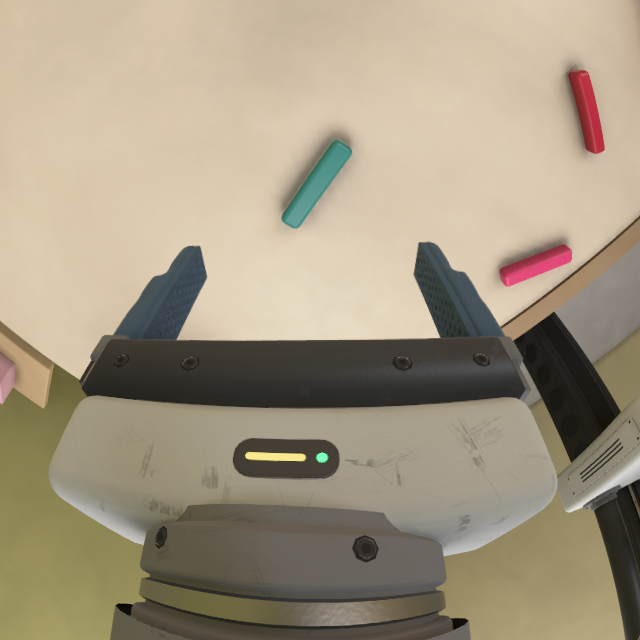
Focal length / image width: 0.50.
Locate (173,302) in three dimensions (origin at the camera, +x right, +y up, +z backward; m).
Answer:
(-0.061, 0.007, -0.124)

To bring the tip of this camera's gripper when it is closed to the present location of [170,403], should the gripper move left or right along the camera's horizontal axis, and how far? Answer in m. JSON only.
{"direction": "left", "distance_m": 0.027}

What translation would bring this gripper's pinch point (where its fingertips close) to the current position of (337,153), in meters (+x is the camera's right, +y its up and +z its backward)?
(0.022, 0.119, -0.104)

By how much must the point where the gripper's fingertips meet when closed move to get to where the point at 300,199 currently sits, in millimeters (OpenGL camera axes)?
(-13, 84, -133)

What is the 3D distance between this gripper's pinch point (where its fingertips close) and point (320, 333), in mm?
274

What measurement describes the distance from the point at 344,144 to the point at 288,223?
0.095m

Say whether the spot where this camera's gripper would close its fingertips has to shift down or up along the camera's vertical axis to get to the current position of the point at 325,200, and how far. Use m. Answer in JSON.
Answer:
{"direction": "up", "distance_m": 0.091}

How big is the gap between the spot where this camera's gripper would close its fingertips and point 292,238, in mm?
193

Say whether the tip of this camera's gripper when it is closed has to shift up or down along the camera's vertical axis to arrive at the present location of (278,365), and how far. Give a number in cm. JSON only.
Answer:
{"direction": "down", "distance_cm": 4.2}

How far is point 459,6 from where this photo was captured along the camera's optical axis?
0.177 m

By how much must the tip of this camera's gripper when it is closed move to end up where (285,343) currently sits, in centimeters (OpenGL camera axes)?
(-0.3, -3.7, 8.2)

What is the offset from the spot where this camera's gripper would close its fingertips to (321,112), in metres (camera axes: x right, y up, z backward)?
(0.007, 0.162, -0.097)

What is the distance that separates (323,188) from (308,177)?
18mm

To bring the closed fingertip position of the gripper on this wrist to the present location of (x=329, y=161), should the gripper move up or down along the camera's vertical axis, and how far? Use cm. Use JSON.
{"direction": "up", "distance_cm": 11.3}

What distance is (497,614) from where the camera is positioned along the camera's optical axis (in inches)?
45.69

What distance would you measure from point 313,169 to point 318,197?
2.8cm

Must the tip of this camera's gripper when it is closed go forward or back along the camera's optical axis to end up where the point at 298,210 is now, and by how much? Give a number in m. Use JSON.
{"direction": "forward", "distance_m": 0.140}

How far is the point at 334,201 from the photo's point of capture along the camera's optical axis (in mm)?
316

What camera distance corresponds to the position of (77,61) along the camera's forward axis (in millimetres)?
192

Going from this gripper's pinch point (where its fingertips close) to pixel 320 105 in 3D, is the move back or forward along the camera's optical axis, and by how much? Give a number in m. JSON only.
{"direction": "forward", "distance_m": 0.093}
